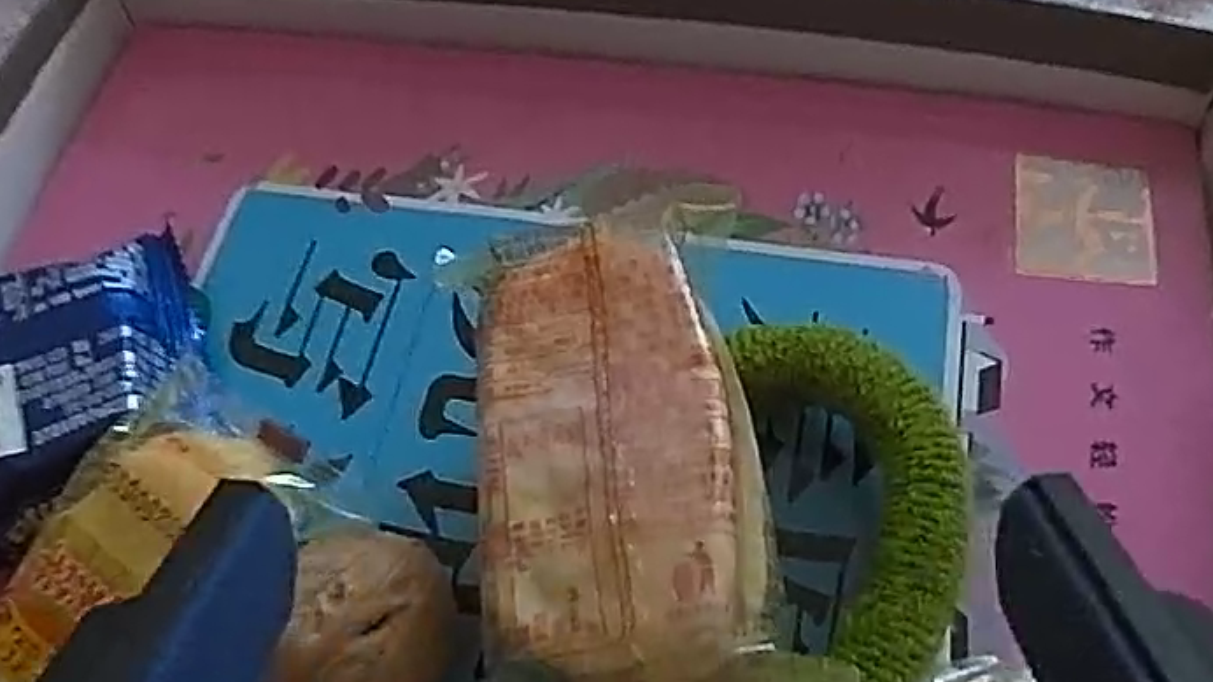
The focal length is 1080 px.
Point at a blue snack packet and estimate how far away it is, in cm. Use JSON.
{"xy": [42, 383], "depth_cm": 19.3}
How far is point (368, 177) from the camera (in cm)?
24.8
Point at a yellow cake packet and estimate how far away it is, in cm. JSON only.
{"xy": [104, 540], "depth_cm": 16.0}
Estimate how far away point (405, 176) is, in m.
0.248
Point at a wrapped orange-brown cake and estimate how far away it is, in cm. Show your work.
Pixel: (612, 488)
Endpoints: (478, 476), (758, 460)
Apparent size = √((758 − 478)² + (476 − 460)²) = 280 px
Actual size ≈ 4.3 cm
Distance from the camera = focal length × actual size / apparent size = 1080 × 4.3 / 280 = 16.6 cm
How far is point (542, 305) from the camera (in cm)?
17.7
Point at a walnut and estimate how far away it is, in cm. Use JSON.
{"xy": [358, 628], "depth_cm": 16.0}
